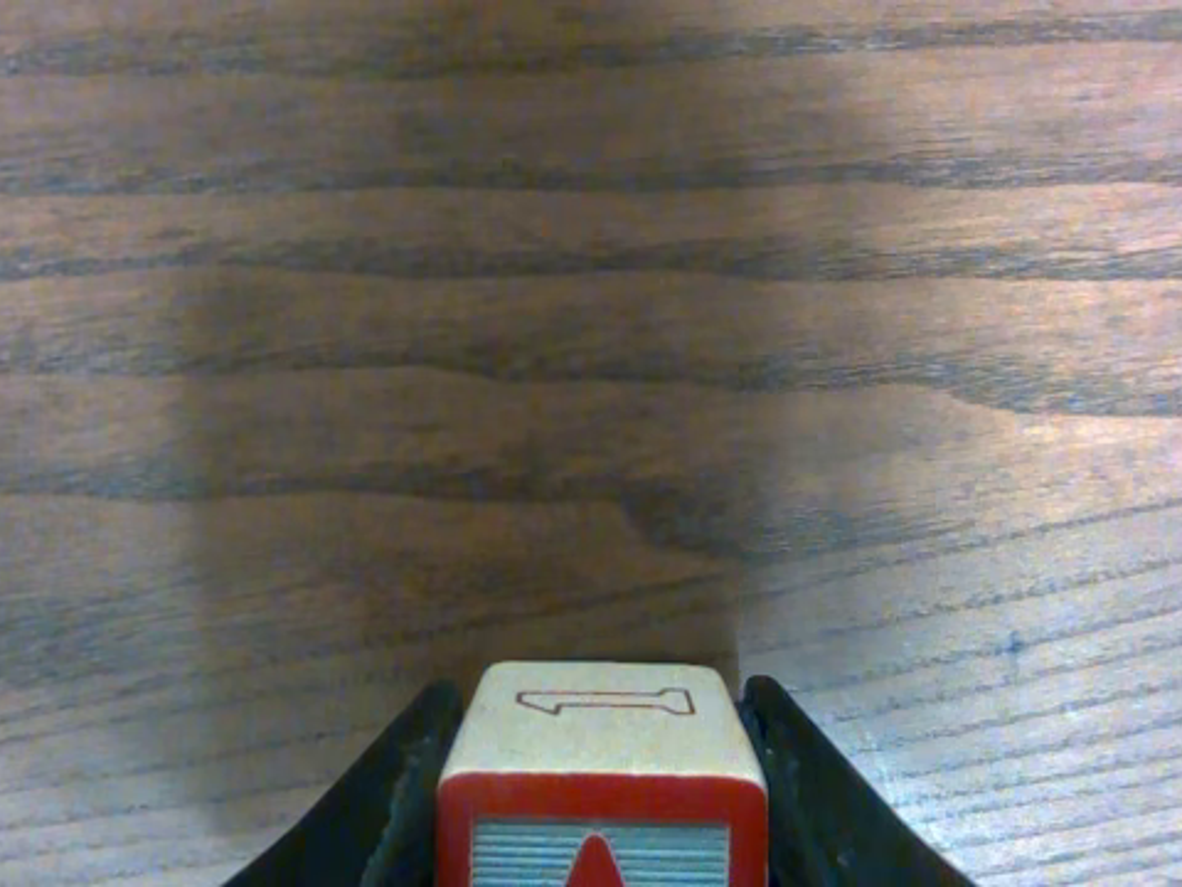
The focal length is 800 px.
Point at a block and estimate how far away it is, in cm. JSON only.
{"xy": [599, 784], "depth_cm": 7.0}
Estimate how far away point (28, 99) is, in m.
0.088
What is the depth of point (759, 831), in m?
0.070
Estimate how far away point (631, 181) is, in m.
0.096
